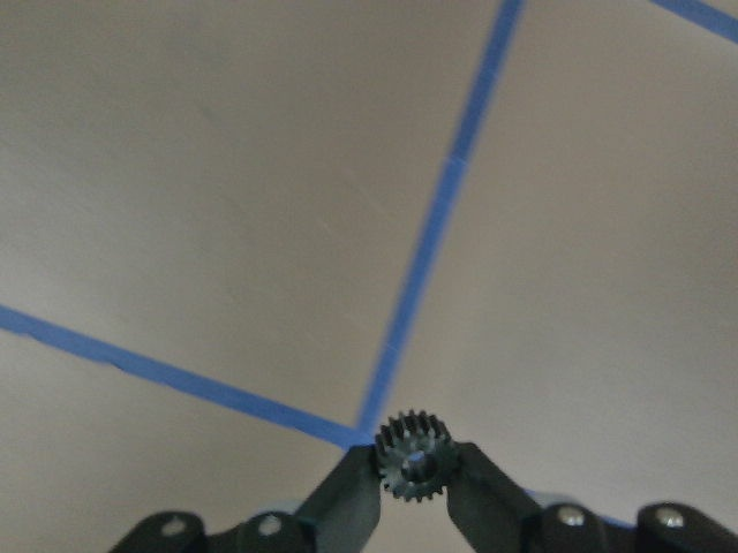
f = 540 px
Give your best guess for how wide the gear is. Roughly 1.9cm.
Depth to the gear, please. Roughly 13.0cm.
